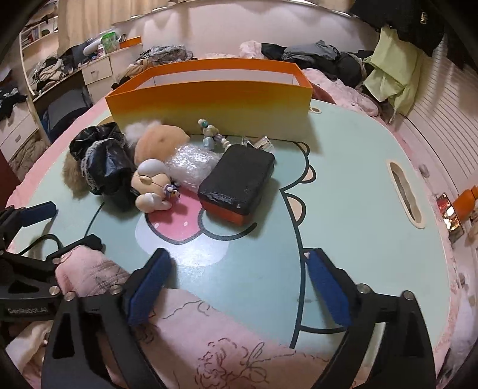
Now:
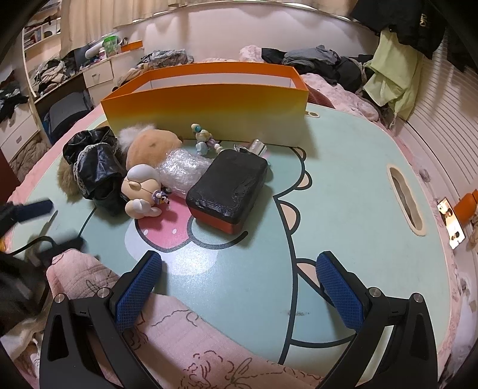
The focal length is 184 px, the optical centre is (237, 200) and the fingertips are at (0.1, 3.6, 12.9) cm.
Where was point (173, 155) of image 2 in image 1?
[183, 150]
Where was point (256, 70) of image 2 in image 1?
[259, 67]
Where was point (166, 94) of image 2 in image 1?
[170, 91]
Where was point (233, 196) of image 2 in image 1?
[244, 188]
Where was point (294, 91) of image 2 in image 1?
[297, 88]
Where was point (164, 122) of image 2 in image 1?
[170, 118]
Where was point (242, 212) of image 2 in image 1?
[251, 205]
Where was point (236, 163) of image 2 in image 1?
[245, 158]
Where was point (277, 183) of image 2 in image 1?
[283, 176]
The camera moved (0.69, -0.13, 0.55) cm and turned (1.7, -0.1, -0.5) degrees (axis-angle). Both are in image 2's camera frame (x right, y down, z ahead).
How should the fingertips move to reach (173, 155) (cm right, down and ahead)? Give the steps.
Match in image 1: (183, 150)
Lens distortion: small
Without the rotation = (183, 150) rotated by (-1.7, 0.1, 0.5) degrees = (184, 155)
Disparity in x = 184 - 173 = 11 px
Pixels from centre = 184 - 237 = -53 px
Depth = (focal length · move right - pixels from centre · move ahead) / disparity = (184 · 0.69 - (-53) · 0.55) / 11 = (126.96 - (-29.15)) / 11 = 156.11 / 11 = 14.2 cm
Right of the camera ≈ -5.3 cm
Down from the camera ≈ -3.7 cm
Offset = (right, down, depth) - fingertips = (-5.3, -3.7, 14.2) - (0.1, 3.6, 12.9) = (-5.4, -7.3, 1.3) cm
Between the fingers? no
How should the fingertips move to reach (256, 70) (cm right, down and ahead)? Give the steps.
Match in image 1: (259, 67)
Lens distortion: too large to triangulate
Depth ≈ 22.0 cm
Right of the camera ≈ 2.8 cm
Down from the camera ≈ -19.0 cm
Offset = (right, down, depth) - fingertips = (2.8, -19.0, 22.0) - (0.1, 3.6, 12.9) = (2.7, -22.6, 9.1) cm
Between the fingers? no
